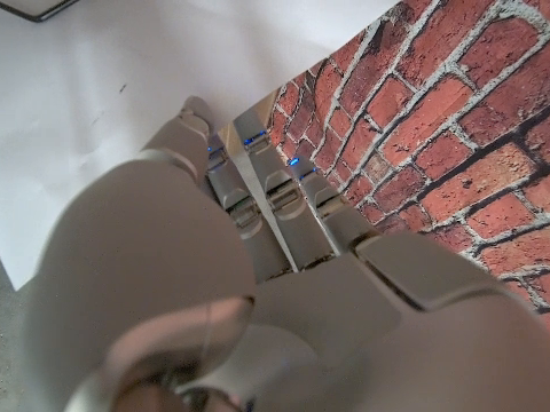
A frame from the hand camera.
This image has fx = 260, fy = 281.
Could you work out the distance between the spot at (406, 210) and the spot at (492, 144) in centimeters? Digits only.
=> 21.1
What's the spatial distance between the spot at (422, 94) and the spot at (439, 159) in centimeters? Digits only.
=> 11.5
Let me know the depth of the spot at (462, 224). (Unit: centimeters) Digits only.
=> 51.0
